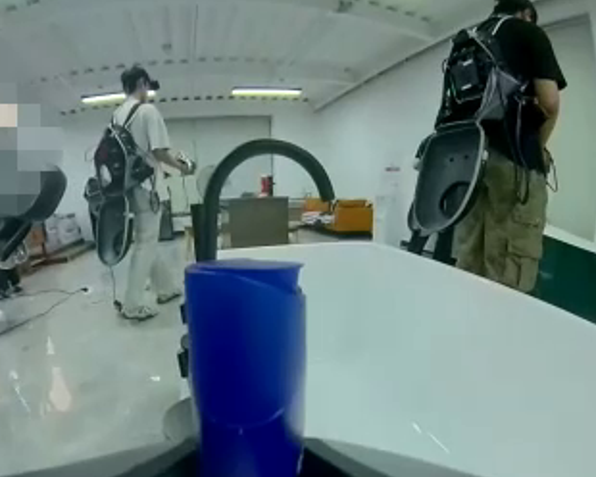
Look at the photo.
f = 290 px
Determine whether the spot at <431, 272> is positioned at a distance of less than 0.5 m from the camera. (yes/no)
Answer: No
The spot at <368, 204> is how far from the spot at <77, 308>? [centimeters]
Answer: Around 477 cm
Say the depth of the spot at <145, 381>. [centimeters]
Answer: Around 117 cm
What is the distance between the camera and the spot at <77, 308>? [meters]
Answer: Around 2.00 m
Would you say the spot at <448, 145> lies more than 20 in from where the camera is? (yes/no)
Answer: Yes
